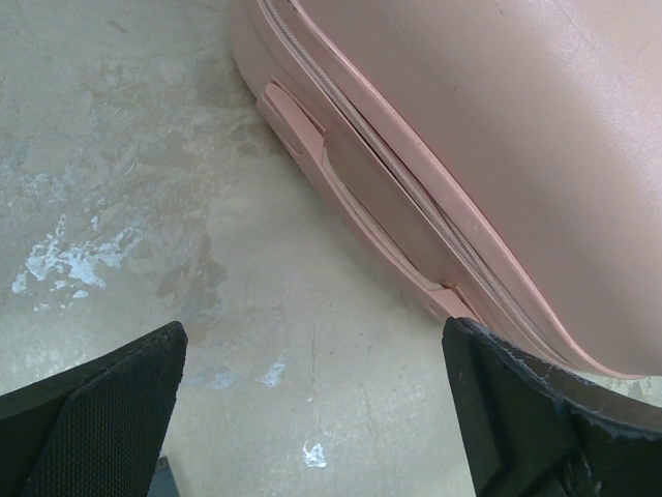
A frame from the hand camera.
is the point at (440, 123) nearer to camera compared to the point at (458, 435)
(yes/no)
Answer: Yes
How much more depth does the point at (266, 198) have than the point at (570, 272) in mm? Write numbers in words.
Answer: One hundred thirteen millimetres
Taking the point at (311, 77) as the reference, how far behind it is the point at (374, 473) in depth in mm? Write numbers in words.
Answer: One hundred three millimetres
The point at (370, 33) is how far from the camera in mm? Write numbers in words.
Answer: Two hundred five millimetres
